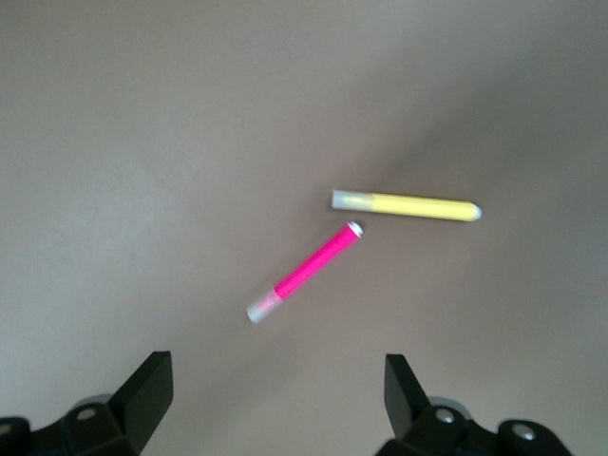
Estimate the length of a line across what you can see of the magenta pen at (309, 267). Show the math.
Actual span ~ 13.8 cm
Opposite edges: (249, 318), (358, 226)
Apparent span = sqrt((358 - 249)**2 + (318 - 226)**2) = 143 px
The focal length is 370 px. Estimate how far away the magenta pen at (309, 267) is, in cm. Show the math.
Distance = focal length * actual span / apparent span = 370 * 13.8 / 143 = 35.7 cm
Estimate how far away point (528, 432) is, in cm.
9.5
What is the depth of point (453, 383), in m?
0.388
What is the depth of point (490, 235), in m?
0.346
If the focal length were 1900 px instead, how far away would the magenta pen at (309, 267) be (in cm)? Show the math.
Distance = focal length * actual span / apparent span = 1900 * 13.8 / 143 = 183.4 cm
